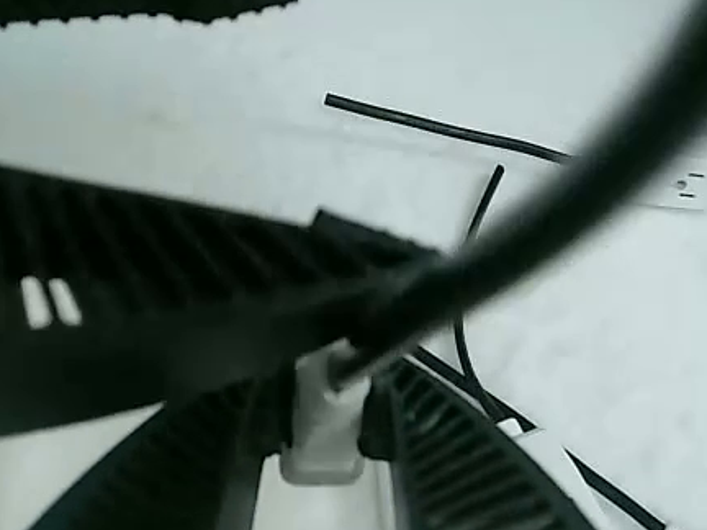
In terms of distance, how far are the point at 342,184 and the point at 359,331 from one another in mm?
255

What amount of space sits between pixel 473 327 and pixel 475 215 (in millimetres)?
55

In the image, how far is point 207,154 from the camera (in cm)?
33.5

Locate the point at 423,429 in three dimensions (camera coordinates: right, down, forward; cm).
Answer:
(1.0, 2.3, 10.6)

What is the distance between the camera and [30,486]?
0.841 ft

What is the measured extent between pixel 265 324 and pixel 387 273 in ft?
0.050

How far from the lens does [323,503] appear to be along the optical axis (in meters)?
0.261

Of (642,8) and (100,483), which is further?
(642,8)

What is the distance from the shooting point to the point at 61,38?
36.6 centimetres

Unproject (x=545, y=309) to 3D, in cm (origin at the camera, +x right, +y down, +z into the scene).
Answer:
(7.9, 1.8, 30.9)

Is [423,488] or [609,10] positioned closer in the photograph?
[423,488]

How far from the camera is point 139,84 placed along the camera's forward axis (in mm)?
354

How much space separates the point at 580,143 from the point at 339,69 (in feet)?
0.403

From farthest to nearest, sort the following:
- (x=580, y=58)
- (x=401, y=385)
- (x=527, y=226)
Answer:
(x=580, y=58) > (x=401, y=385) > (x=527, y=226)

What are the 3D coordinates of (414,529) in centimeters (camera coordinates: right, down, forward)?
(0.7, 3.1, 8.9)

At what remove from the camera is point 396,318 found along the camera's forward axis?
0.082 m

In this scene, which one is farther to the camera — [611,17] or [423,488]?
[611,17]

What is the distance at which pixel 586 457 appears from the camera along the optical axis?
0.915 ft

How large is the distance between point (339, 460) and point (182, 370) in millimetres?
59

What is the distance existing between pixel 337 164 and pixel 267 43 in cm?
8.6

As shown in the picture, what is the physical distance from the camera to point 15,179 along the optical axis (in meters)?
0.073

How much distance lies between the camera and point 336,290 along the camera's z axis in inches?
3.01

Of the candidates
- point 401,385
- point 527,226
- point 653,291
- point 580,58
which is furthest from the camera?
point 580,58
